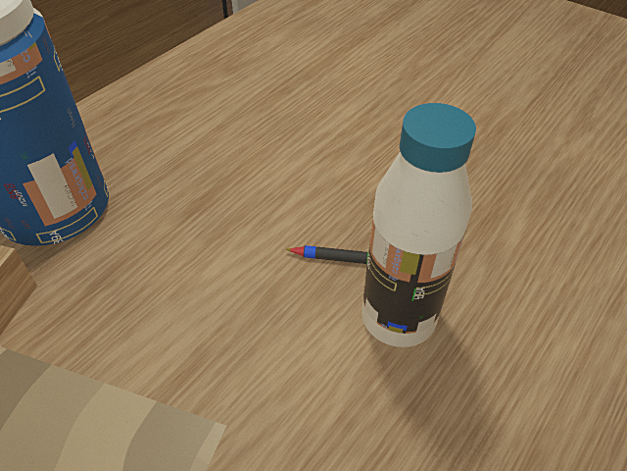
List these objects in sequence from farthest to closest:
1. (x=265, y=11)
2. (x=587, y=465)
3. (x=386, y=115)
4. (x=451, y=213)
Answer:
1. (x=265, y=11)
2. (x=386, y=115)
3. (x=587, y=465)
4. (x=451, y=213)

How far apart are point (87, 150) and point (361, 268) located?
0.620 ft

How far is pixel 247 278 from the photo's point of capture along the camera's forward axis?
0.358 meters

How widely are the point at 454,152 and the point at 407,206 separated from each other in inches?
1.32

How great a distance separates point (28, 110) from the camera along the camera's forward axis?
0.302 meters

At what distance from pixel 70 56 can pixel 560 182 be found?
7.206ft

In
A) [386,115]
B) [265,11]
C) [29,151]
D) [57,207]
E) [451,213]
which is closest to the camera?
[451,213]

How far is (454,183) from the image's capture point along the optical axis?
9.49 inches

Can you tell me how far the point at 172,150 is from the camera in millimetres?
438

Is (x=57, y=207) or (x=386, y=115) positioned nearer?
(x=57, y=207)

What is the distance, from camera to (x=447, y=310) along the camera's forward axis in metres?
0.342

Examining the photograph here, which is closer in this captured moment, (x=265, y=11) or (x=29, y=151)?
(x=29, y=151)

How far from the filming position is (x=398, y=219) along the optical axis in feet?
0.830

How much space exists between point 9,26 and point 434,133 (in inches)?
8.37

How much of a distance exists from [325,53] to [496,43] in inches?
6.50

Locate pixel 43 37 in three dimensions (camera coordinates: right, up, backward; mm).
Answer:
(-143, 104, -299)

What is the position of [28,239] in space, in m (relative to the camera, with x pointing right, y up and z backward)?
(-0.183, -0.003, -0.362)

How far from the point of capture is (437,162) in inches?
9.03

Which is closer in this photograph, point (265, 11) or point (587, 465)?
point (587, 465)

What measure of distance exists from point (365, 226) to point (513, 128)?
166 mm

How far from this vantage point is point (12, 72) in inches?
11.20

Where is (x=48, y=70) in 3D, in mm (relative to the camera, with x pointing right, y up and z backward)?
(-143, 89, -305)

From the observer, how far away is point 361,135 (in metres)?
0.451
